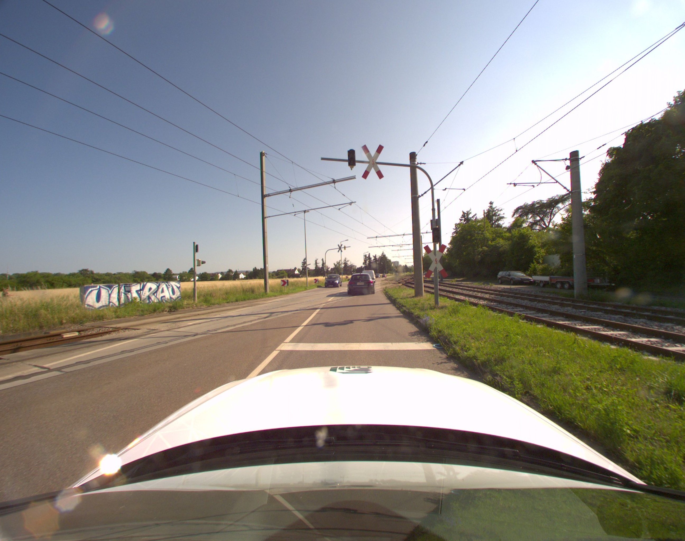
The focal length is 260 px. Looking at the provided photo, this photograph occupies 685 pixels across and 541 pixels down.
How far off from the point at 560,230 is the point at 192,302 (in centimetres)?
2505

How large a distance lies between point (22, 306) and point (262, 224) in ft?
40.5

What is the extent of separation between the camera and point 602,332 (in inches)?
236

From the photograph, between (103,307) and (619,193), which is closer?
(103,307)

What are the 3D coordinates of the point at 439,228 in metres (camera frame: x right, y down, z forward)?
(14.04, -6.05, 39.02)

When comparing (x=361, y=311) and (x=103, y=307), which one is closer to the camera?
(x=361, y=311)

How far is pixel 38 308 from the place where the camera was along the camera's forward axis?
824 centimetres

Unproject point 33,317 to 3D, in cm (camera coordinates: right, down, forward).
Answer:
(-993, 152, 811)

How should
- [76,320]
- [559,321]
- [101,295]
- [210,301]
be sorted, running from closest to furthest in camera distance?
[559,321], [76,320], [101,295], [210,301]

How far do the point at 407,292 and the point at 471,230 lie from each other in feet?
106

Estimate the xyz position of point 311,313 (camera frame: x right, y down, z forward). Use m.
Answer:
(-1.32, 1.61, 9.46)

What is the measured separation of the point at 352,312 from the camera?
9.62m

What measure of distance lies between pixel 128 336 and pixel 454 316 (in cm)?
834

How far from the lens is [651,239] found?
14.8m

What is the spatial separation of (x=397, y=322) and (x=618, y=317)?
640 centimetres

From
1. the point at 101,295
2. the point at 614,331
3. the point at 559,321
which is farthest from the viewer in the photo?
the point at 101,295

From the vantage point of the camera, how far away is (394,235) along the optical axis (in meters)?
40.9

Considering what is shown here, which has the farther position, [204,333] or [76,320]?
[76,320]

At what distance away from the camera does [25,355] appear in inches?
197

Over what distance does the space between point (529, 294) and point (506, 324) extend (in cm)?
1277

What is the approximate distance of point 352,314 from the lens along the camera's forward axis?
9093 mm

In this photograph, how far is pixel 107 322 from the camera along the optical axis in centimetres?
894

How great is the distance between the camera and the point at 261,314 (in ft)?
30.9
